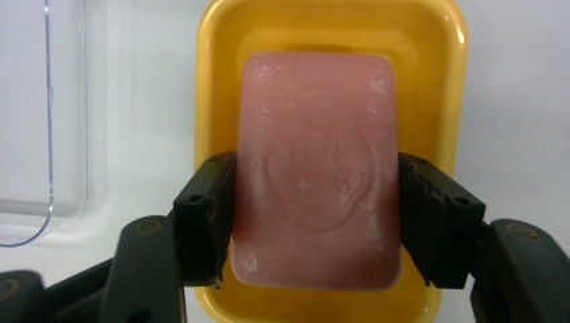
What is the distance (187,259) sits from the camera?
0.070 metres

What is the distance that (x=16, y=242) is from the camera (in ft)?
0.521

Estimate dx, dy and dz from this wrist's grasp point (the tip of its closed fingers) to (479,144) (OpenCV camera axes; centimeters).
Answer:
(8.2, -1.4, 2.2)

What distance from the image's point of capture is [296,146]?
8.4cm

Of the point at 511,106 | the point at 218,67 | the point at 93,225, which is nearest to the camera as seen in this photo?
the point at 218,67

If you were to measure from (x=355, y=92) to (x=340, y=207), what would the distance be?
33 mm

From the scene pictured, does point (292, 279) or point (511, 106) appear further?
point (511, 106)

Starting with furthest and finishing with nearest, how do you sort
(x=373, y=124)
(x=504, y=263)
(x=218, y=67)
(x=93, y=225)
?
(x=93, y=225) → (x=218, y=67) → (x=373, y=124) → (x=504, y=263)

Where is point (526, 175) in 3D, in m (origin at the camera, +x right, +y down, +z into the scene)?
(0.112, 0.007, 0.135)

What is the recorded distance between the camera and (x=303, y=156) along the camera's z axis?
0.084 meters

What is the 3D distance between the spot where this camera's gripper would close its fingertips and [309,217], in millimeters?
30

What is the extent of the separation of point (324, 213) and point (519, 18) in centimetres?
12.8

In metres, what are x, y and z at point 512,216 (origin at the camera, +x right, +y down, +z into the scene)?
(0.108, 0.026, 0.137)

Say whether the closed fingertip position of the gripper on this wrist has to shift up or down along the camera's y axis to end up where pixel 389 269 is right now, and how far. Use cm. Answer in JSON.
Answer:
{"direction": "down", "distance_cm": 2.4}

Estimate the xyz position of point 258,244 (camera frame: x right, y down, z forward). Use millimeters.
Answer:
(-8, 24, 86)

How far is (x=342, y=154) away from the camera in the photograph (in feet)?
0.271

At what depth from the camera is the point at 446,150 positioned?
0.339ft

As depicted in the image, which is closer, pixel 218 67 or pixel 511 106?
pixel 218 67

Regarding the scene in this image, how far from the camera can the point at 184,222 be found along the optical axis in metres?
0.068

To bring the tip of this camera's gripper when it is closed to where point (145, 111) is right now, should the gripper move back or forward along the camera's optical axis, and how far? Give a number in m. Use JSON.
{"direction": "forward", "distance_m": 0.033}

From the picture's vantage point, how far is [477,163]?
0.136 meters

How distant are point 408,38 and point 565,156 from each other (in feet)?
0.309

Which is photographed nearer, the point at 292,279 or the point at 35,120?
the point at 292,279

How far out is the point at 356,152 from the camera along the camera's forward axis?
8.3 centimetres

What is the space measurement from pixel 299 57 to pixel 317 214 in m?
0.046

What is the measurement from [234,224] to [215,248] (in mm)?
18

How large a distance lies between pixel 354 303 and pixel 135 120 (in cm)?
13.1
